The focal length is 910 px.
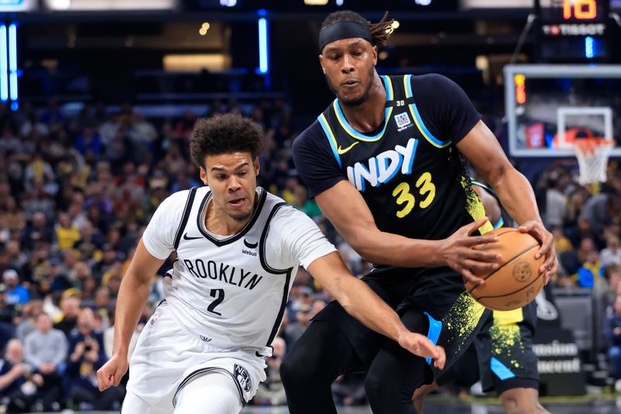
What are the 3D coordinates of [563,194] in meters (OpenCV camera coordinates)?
(4.34, -0.21, 15.60)

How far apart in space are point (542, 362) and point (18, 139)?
10.3 m

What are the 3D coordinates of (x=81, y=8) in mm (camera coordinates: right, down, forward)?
(-3450, -2983, 13664)

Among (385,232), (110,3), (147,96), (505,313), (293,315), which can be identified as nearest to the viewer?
(385,232)

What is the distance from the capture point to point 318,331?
427cm

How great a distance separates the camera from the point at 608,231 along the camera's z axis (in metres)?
14.4

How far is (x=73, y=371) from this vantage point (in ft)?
34.7

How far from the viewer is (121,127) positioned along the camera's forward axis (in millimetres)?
17156

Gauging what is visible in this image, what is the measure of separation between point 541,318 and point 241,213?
735 centimetres

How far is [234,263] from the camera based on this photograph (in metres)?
4.53

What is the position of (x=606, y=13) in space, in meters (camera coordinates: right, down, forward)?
(3.60, -2.35, 11.05)

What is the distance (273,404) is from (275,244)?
657 cm

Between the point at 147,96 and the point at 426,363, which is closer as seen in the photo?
the point at 426,363

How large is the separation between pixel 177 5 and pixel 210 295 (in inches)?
361

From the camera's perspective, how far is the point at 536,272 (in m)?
3.90

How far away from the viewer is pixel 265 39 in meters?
17.2

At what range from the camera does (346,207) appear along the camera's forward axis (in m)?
4.29

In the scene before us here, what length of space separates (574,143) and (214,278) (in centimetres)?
829

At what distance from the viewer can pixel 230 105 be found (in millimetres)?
18016

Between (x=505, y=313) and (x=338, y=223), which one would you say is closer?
(x=338, y=223)

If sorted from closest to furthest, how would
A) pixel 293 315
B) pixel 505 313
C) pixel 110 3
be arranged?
pixel 505 313, pixel 293 315, pixel 110 3

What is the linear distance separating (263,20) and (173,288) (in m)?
12.7

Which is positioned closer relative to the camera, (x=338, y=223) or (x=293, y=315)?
(x=338, y=223)
